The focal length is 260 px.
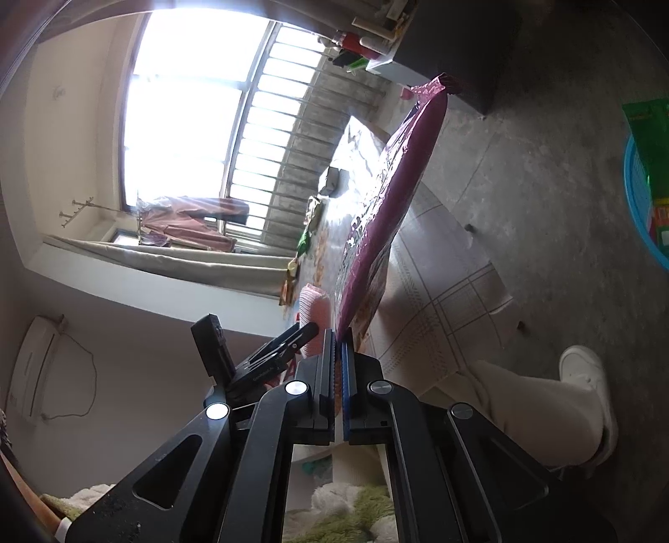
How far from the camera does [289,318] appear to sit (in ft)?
2.628

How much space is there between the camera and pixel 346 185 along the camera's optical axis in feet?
1.607

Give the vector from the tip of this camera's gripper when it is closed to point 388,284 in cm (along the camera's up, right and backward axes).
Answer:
(2.6, 5.0, -14.6)

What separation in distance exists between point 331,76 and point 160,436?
2927 millimetres

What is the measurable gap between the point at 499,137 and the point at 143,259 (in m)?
1.968

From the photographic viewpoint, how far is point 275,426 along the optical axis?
0.203ft

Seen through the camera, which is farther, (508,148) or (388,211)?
(508,148)

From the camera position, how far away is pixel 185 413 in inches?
53.66

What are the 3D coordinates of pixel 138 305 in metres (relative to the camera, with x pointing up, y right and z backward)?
(-0.172, -1.146, -1.110)

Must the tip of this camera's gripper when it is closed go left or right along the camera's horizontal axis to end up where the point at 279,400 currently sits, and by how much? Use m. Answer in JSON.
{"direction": "left", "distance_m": 0.021}

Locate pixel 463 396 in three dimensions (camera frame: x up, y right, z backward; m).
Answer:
(-0.136, 0.136, -0.240)

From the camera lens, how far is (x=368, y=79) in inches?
63.64

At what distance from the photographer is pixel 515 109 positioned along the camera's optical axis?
55.2cm

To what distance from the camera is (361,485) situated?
0.287 meters

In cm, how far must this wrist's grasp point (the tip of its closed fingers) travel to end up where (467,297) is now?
10.7

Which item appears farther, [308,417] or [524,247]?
[524,247]

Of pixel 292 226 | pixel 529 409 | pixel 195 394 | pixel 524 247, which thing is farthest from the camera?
pixel 292 226

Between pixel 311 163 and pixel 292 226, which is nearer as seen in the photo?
pixel 311 163

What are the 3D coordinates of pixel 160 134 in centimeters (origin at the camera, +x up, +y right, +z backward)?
(130.7, -168.8, -168.6)

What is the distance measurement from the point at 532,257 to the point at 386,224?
61.6cm

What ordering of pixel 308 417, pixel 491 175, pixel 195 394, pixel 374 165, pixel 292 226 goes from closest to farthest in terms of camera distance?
pixel 308 417 < pixel 374 165 < pixel 491 175 < pixel 195 394 < pixel 292 226

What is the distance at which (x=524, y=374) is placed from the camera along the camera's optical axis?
46.9 centimetres

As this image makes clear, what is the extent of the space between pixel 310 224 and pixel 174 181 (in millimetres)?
2217

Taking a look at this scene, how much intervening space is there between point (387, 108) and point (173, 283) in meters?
1.878

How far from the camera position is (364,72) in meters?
1.563

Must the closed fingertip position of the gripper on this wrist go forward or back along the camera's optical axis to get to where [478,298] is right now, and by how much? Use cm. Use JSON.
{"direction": "forward", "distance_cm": 4.2}

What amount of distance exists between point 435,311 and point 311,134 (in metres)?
2.129
